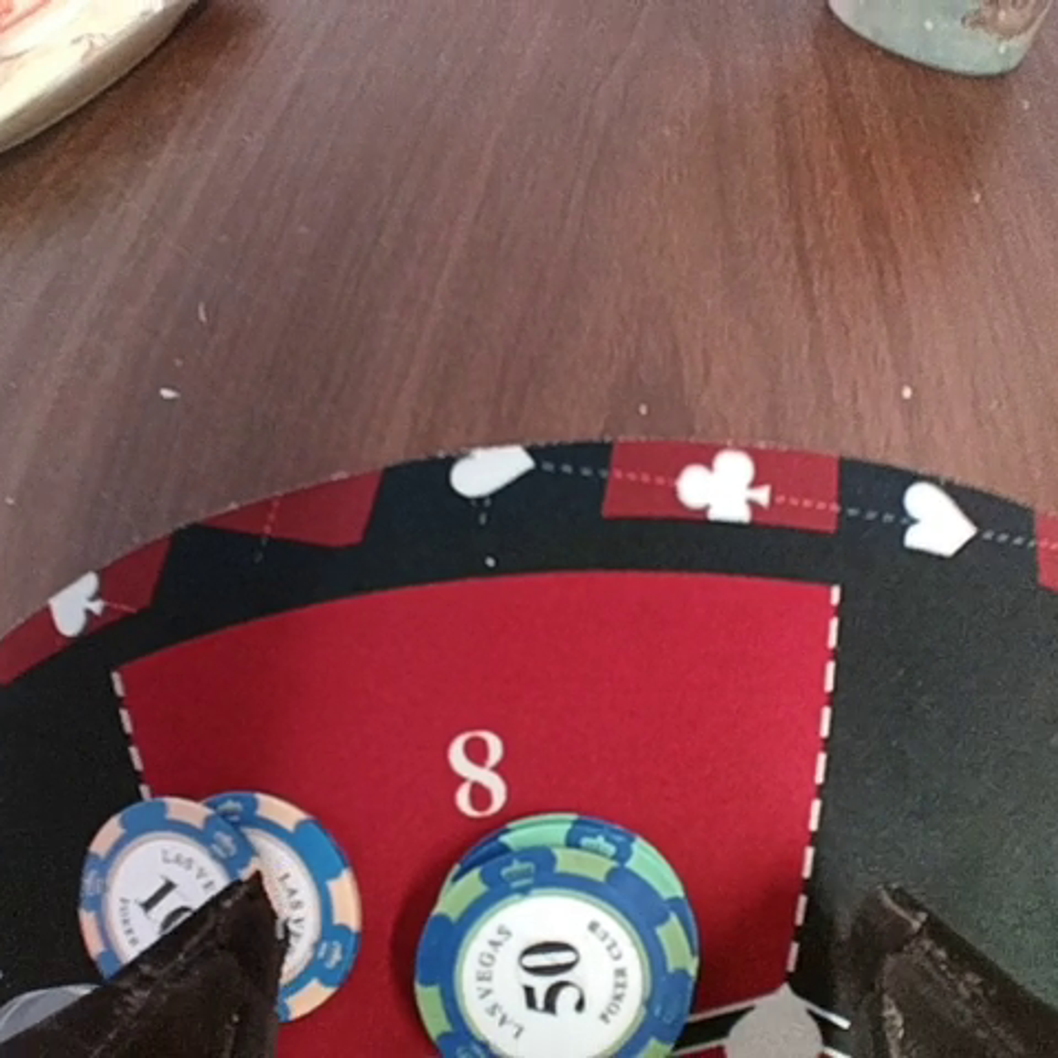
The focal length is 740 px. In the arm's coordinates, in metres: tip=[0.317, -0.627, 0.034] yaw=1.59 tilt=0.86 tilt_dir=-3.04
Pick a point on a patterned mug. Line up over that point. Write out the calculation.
Patterned mug: pixel (12, 27)
Going straight down, the gripper lands at: (563, 933)
Offset right in the picture ~ -0.243 m
Offset up in the picture ~ 0.307 m
Picture right, in the arm's axes = (cos(yaw), sin(yaw)) = (cos(1.59), sin(1.59)) = (-0.019, 1.000)
Picture up, in the arm's axes = (-sin(yaw), cos(yaw)) = (-1.000, -0.019)
Move = offset right * picture right + offset up * picture up = -0.243 * (-0.019, 1.000) + 0.307 * (-1.000, -0.019) = (-0.302, -0.249) m
Goal = tip + move = (0.317, -0.627) + (-0.302, -0.249) = (0.015, -0.876) m
Length of the move = sqrt((-0.302)**2 + (-0.249)**2) = 0.391 m
Lined up before moving (within 0.02 m)? 0.391 >= 0.02, so no
